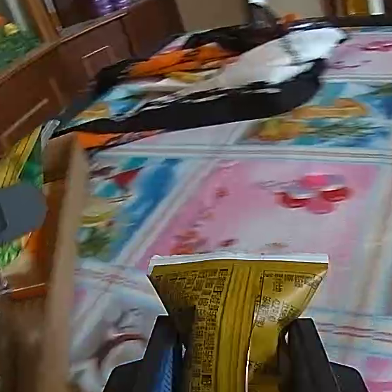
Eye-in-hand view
Compare the depth of the spot at column 70, row 35 and the spot at column 71, row 222. Which is farther?

the spot at column 70, row 35

Compare the depth of the spot at column 115, row 209 and the spot at column 364, row 269. Which is farther?

the spot at column 115, row 209

Compare the depth of the spot at column 101, row 64 and the colourful patterned cloth @ column 378, row 189. Which is farther?

the spot at column 101, row 64

Compare the depth of the spot at column 164, row 65 and the spot at column 270, row 235. Which is farther?

the spot at column 164, row 65

